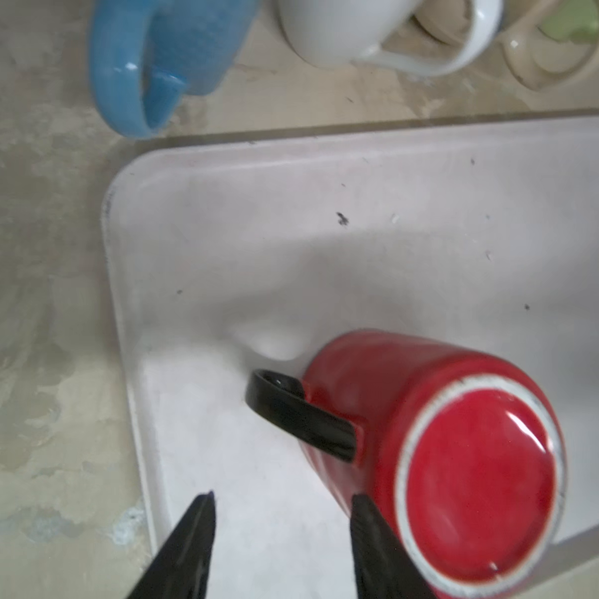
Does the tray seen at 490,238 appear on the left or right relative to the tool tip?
right
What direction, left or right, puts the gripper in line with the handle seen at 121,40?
left
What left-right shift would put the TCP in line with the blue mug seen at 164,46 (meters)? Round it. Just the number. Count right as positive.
-0.05
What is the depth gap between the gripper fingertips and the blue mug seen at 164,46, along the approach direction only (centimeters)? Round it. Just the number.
9
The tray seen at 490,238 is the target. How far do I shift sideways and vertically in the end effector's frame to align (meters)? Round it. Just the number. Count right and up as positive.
[+0.13, +0.02]
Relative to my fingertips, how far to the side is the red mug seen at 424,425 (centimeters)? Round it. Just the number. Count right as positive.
+4
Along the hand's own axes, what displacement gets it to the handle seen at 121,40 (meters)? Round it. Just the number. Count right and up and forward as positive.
[-0.05, +0.10, +0.05]
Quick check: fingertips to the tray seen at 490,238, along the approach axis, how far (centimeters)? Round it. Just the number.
14
